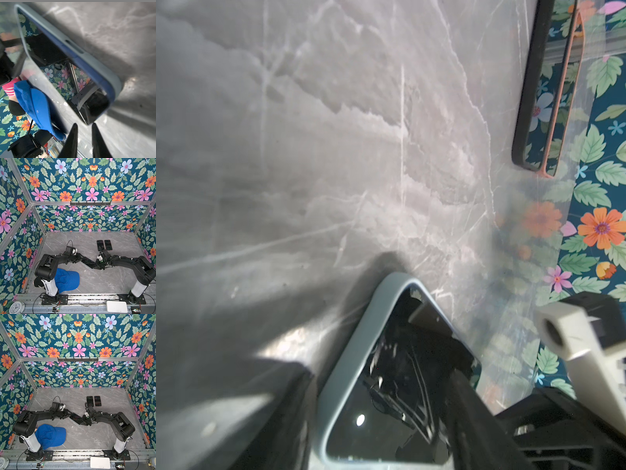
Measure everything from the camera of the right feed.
For the fingers to line up with the case located at (348, 366), the hand should shift 0.013 metres to the left.
Along the tool axis, the case located at (348, 366) sits beyond the tool tip by 0.007 metres.
